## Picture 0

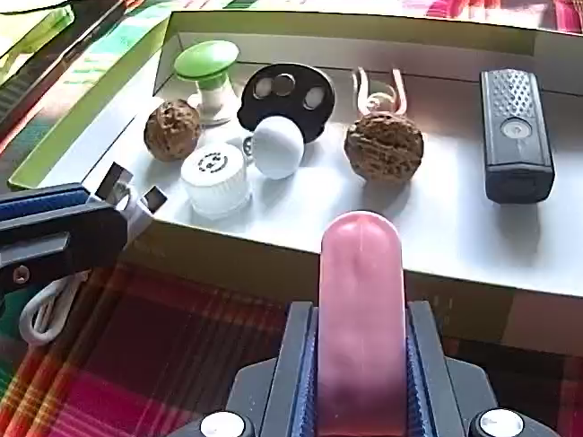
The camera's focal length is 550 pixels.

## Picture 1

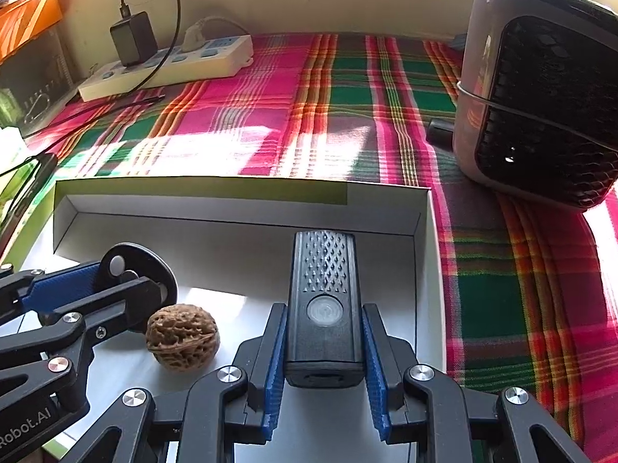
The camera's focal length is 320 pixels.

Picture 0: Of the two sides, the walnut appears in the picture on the right.
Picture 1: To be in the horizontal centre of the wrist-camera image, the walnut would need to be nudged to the right.
